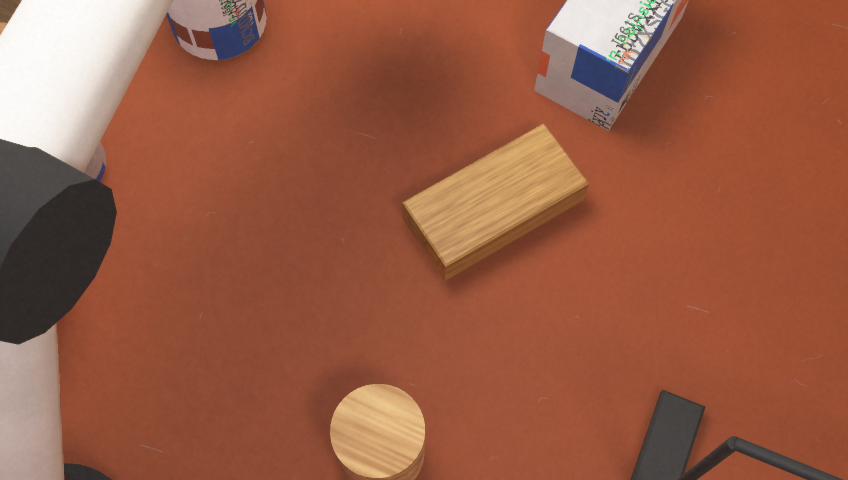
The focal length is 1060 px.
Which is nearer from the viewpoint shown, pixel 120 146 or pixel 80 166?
pixel 80 166

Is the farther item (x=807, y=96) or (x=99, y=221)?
(x=807, y=96)

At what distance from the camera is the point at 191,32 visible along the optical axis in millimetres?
783

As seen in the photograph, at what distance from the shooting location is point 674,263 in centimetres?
75.5

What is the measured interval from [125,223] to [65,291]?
35.0 cm

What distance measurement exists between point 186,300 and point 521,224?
0.241 meters

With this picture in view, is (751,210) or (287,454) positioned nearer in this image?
(287,454)

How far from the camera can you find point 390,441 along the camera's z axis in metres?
0.640

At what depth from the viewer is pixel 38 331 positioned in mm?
419

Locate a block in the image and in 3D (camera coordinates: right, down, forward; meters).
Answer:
(494, 201), at (0.049, -0.027, 0.739)

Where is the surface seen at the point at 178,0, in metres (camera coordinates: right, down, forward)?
(-0.174, -0.169, 0.747)

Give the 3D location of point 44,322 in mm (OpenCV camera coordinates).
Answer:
(-151, 33, 420)

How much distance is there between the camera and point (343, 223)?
766 millimetres

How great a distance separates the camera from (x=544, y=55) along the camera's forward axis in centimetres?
76.2

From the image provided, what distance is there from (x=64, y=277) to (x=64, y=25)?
10.3 cm

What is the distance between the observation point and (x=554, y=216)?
765 millimetres

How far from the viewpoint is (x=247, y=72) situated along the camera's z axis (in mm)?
815

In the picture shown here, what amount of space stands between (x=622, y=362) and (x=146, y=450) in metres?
0.326
